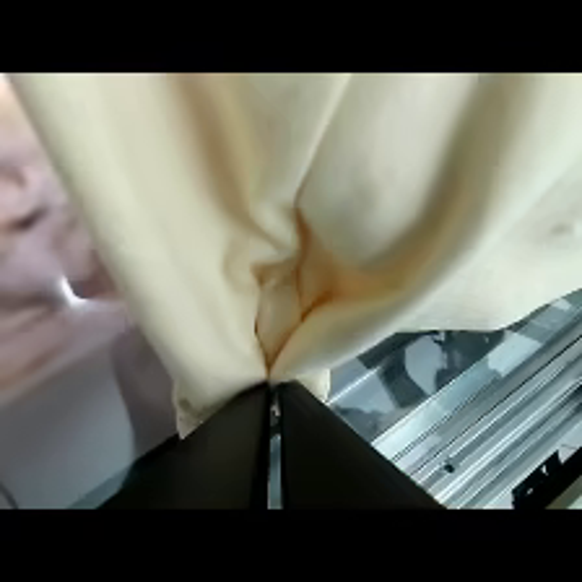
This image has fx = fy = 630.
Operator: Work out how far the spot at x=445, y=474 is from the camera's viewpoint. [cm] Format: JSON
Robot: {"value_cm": 39.9}
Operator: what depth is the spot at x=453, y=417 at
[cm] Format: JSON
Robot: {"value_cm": 35.6}
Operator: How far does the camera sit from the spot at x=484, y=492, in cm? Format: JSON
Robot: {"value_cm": 42.1}
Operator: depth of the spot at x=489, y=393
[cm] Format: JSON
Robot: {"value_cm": 37.0}
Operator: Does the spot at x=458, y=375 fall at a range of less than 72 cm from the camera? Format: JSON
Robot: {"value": true}
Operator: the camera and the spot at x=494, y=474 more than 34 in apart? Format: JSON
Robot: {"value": false}
